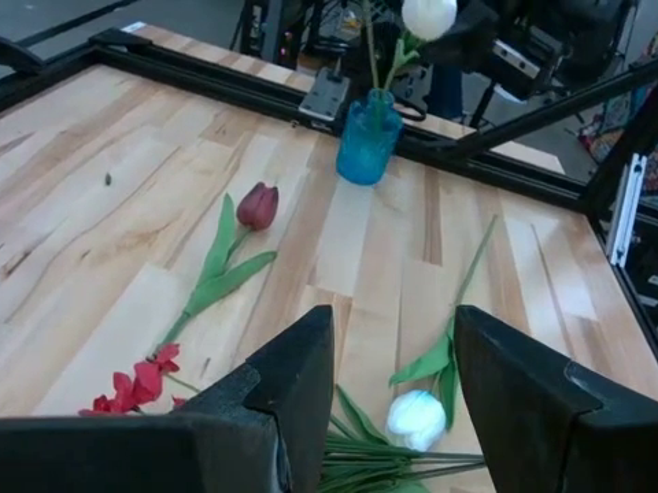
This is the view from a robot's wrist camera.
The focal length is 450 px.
The spot at pixel 522,311 — depth, in inches?
Answer:
17.3
I'd like the distance from the camera to the spot at pixel 481,286. Measure in inches.
Answer:
17.9
I'd like to know which is nearer the camera: the spot at pixel 103,115 or the spot at pixel 587,60.
Answer:
spot at pixel 587,60
Please identify which of the blue vase near 366,137 and the spot at pixel 350,251 is nearest the camera.
Answer:
spot at pixel 350,251
What distance separates the spot at pixel 63,188 from the camera, in inches?
Answer:
16.5
